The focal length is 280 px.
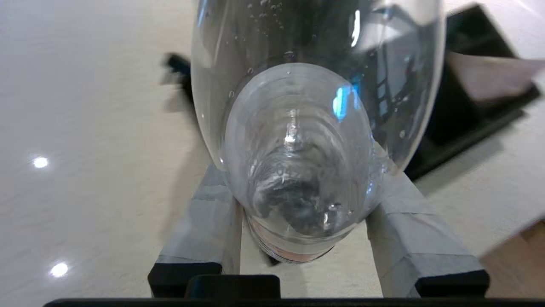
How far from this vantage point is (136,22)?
0.42 m

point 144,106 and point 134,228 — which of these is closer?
point 134,228

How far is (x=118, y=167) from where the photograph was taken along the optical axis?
314 mm

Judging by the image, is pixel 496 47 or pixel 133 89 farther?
pixel 133 89

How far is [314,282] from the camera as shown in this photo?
0.873 ft

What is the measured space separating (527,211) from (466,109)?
13.6 centimetres

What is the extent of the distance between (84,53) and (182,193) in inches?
10.61

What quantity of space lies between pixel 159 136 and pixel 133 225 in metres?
0.11

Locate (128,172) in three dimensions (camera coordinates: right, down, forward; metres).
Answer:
(-0.163, 0.016, 0.311)

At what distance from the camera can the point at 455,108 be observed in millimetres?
300

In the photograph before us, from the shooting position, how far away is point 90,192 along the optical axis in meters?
0.30

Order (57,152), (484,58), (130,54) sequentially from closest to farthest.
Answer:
(484,58) → (57,152) → (130,54)

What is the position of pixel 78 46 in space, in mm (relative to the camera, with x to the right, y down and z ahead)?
(-282, -163, 398)

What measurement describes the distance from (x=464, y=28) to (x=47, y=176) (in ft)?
1.59

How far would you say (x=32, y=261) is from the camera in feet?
0.88

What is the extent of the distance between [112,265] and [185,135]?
0.16 meters

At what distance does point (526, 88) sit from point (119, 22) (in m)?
0.54

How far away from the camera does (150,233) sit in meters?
0.28

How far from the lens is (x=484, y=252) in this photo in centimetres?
28.5

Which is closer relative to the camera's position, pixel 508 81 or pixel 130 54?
pixel 508 81

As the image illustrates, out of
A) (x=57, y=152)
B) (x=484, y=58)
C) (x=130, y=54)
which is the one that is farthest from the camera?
(x=130, y=54)

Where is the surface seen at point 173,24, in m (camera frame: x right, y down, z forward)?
(-0.153, -0.206, 0.422)

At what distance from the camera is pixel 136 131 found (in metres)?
0.34
